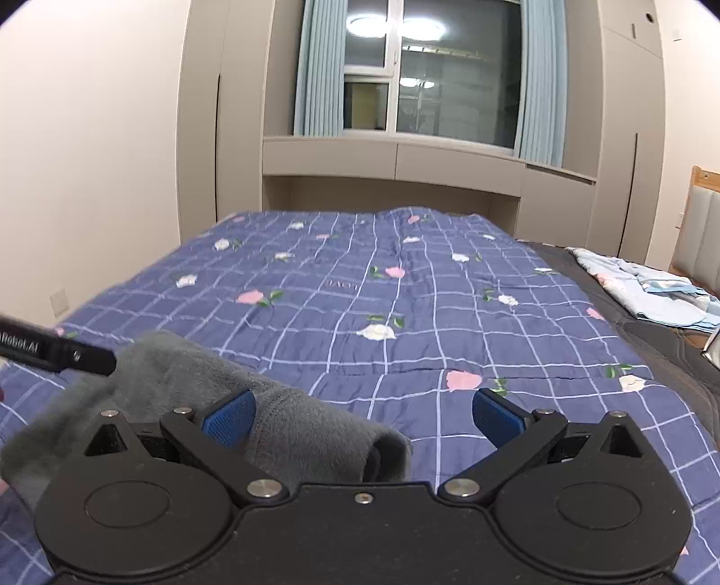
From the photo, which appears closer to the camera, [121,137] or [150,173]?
[121,137]

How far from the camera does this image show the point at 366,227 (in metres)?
1.033

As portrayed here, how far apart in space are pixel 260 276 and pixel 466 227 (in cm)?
72.3

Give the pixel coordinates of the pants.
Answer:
(288, 423)

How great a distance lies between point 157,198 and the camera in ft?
4.973

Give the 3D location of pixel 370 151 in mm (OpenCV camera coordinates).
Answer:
(28, -795, 1564)

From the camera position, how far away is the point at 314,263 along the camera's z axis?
714 mm

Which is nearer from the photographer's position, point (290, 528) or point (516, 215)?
point (290, 528)

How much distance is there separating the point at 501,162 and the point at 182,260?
5.067 ft

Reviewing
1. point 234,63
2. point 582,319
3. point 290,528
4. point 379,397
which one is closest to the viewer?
point 290,528

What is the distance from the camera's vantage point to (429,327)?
0.470 m

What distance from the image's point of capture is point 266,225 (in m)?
1.011

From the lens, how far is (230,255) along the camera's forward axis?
29.06 inches

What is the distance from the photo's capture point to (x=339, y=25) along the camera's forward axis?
1.593 metres

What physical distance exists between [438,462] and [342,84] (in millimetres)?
2185

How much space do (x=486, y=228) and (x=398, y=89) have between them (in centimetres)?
154.3

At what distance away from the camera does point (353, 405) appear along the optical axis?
0.332m

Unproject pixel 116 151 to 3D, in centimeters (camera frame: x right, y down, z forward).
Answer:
(-115.0, -73.0, 111.3)
